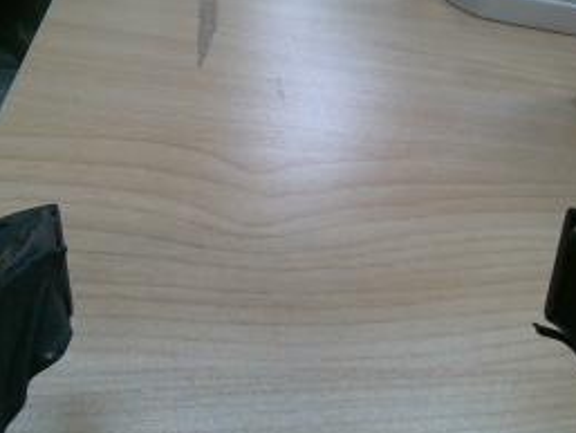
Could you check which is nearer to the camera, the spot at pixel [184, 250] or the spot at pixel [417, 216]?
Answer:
The spot at pixel [184, 250].
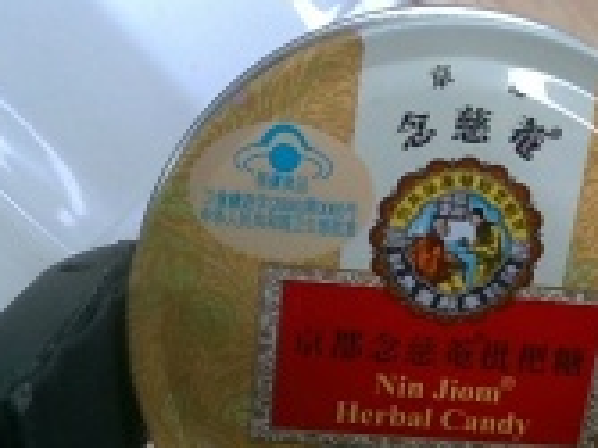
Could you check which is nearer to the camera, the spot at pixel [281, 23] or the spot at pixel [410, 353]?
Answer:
The spot at pixel [410, 353].
